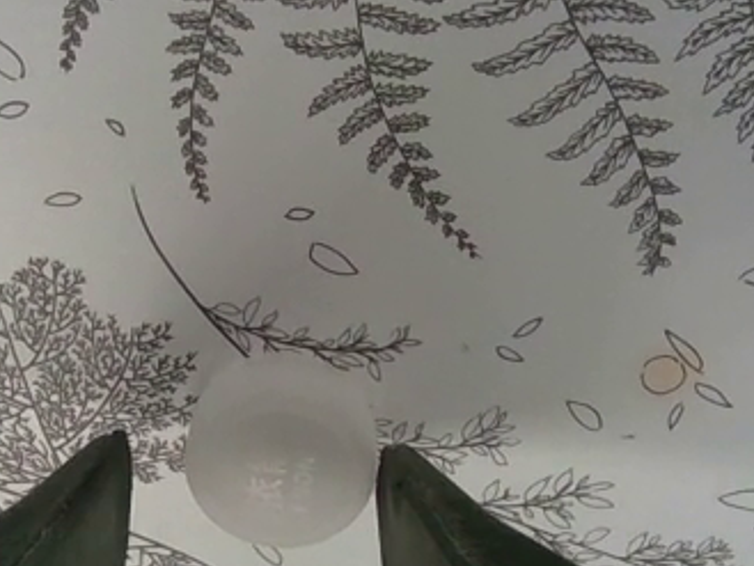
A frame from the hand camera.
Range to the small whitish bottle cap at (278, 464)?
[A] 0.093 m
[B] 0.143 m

B

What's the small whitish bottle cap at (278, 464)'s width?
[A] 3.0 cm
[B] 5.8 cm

A

